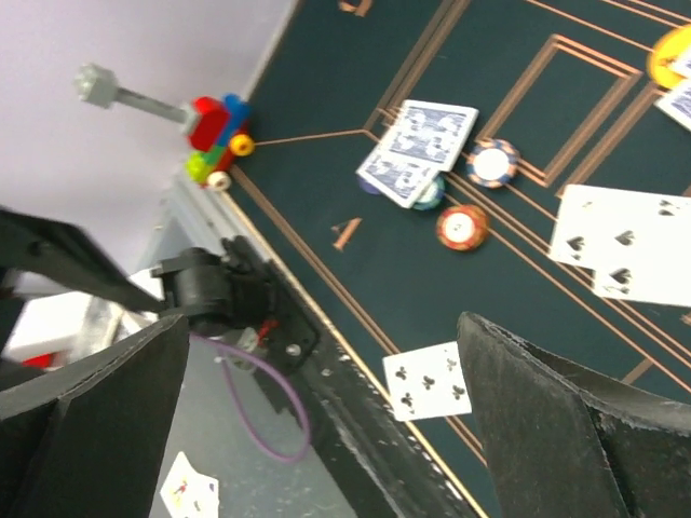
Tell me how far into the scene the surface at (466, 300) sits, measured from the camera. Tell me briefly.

The distance from the camera to the surface at (466, 300) is 17.2 in.

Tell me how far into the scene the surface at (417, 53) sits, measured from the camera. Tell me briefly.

The distance from the camera to the surface at (417, 53) is 19.4 in.

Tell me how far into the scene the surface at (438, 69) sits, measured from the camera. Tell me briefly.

The distance from the camera to the surface at (438, 69) is 18.8 in.

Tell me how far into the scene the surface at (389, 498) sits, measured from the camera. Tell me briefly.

The distance from the camera to the surface at (389, 498) is 18.1 in.

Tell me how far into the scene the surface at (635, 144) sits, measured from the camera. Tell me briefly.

The distance from the camera to the surface at (635, 144) is 14.4 in.

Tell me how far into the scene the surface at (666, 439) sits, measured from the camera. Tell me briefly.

The distance from the camera to the surface at (666, 439) is 2.4 in.

